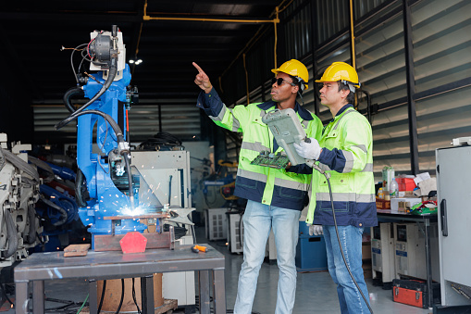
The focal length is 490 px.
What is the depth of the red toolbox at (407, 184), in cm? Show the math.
Opposite edges: (397, 184), (416, 184)
Real size ~ 16.8 cm
Apparent size = 416 - 397 = 19 px
Distance = focal length * real size / apparent size = 490 * 16.8 / 19 = 433.3 cm
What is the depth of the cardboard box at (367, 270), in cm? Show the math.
Opposite edges: (366, 260), (368, 279)
Real size ~ 20.7 cm
Apparent size = sqrt((368 - 366)**2 + (279 - 260)**2) = 19 px
Distance = focal length * real size / apparent size = 490 * 20.7 / 19 = 533.8 cm
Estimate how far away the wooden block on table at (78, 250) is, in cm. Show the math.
Opposite edges: (63, 250), (89, 248)
Real size ~ 11.5 cm
Apparent size = sqrt((89 - 63)**2 + (250 - 248)**2) = 26 px
Distance = focal length * real size / apparent size = 490 * 11.5 / 26 = 216.7 cm
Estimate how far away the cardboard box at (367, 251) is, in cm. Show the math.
Opposite edges: (366, 241), (365, 260)
Real size ~ 20.2 cm
Apparent size = sqrt((366 - 365)**2 + (260 - 241)**2) = 19 px
Distance = focal length * real size / apparent size = 490 * 20.2 / 19 = 520.9 cm
